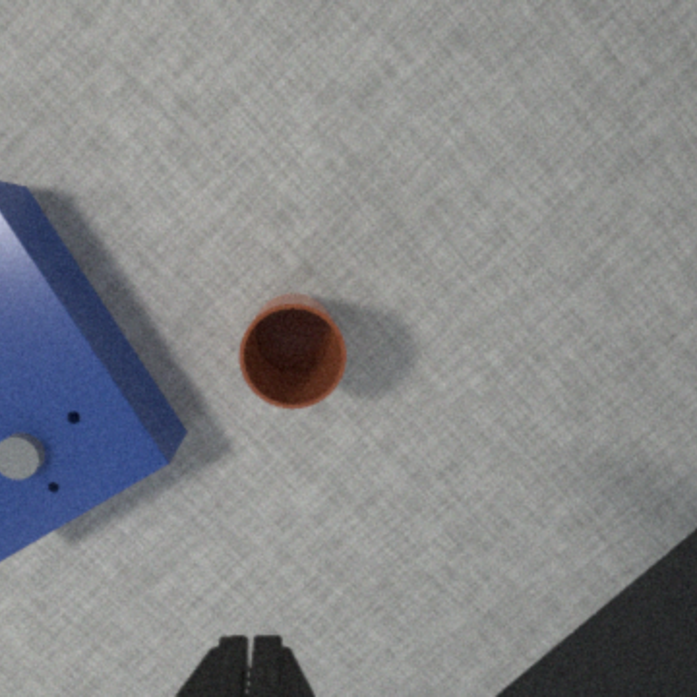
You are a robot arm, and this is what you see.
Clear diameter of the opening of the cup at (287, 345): 43 millimeters
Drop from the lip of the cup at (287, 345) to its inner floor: 63 millimeters
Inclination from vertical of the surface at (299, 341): 90°
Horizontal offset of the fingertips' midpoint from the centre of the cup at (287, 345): 24 millimeters
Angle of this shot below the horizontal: 79°
